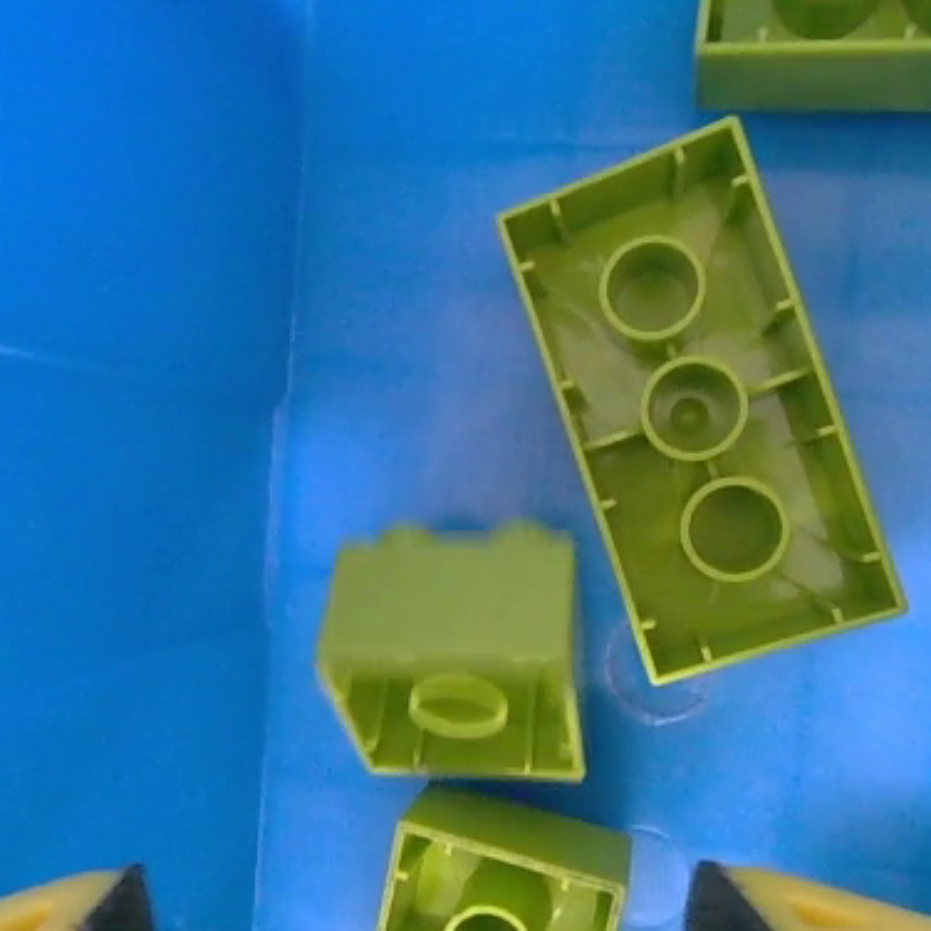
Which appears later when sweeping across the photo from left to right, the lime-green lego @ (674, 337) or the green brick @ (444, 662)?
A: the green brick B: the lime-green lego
B
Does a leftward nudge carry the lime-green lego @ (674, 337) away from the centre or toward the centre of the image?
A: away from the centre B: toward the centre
B
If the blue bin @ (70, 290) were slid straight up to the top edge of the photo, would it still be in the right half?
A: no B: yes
A
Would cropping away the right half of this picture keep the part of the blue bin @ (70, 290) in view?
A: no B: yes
B
